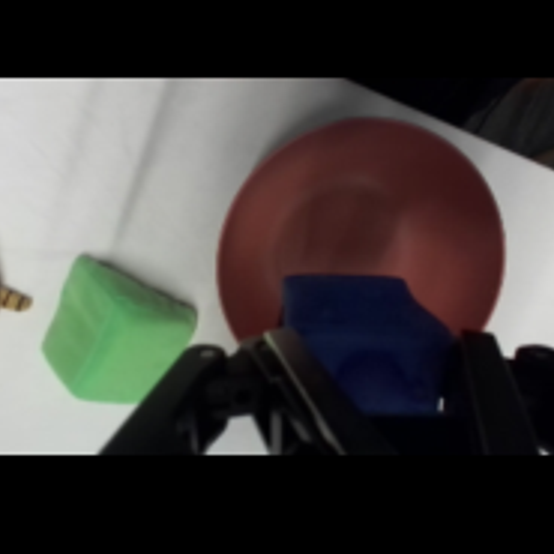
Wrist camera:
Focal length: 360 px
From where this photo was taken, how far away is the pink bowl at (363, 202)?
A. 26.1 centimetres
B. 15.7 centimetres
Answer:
A.
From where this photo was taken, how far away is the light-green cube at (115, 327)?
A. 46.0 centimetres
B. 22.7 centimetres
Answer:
B.
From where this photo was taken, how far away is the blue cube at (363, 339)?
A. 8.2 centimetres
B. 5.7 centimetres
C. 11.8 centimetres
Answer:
C.
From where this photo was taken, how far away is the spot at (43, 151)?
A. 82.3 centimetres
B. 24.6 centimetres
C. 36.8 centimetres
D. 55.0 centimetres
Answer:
B.
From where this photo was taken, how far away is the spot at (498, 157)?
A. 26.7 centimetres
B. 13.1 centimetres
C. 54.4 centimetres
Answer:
A.
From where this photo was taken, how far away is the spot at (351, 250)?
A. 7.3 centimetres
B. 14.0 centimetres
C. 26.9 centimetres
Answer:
C.
